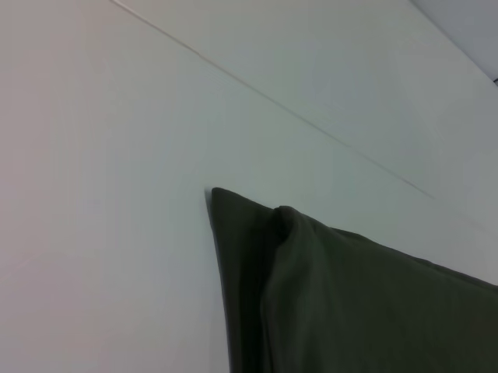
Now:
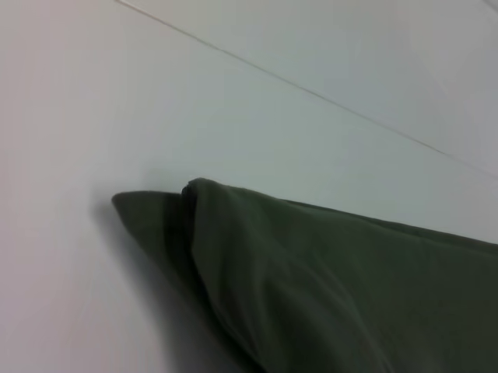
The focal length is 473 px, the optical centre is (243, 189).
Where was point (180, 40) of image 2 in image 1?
[185, 54]
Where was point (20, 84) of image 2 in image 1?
[31, 76]
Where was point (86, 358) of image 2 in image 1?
[73, 347]
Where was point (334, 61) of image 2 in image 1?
[326, 93]
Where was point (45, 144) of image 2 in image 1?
[50, 135]
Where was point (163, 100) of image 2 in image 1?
[165, 109]
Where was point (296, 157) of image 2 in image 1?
[286, 177]
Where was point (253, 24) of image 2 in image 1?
[253, 49]
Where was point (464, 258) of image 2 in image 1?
[437, 292]
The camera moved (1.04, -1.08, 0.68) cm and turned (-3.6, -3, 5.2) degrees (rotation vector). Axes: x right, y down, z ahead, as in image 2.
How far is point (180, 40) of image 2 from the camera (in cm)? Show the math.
Match in image 1: (185, 54)
Lens distortion: small
With the camera's turn undone = (185, 54) rotated by (3.6, 3, -5.2) degrees = (196, 27)
Disparity in x = 196 − 180 = 16 px
Pixels from centre = 196 − 243 = -47 px
Depth = (focal length × move right − pixels from centre × move ahead) ÷ disparity = (473 × 1.04 − (-47) × 0.68) ÷ 16 = (491.92 − (-31.96)) ÷ 16 = 523.88 ÷ 16 = 32.7 cm
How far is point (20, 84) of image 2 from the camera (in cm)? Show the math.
Match in image 1: (31, 76)
Lens distortion: small
With the camera's turn undone = (31, 76) rotated by (3.6, 3, -5.2) degrees = (46, 66)
Disparity in x = 46 − 20 = 26 px
Pixels from centre = 46 − 243 = -197 px
Depth = (focal length × move right − pixels from centre × move ahead) ÷ disparity = (473 × 1.04 − (-197) × 0.68) ÷ 26 = (491.92 − (-133.96)) ÷ 26 = 625.88 ÷ 26 = 24.1 cm
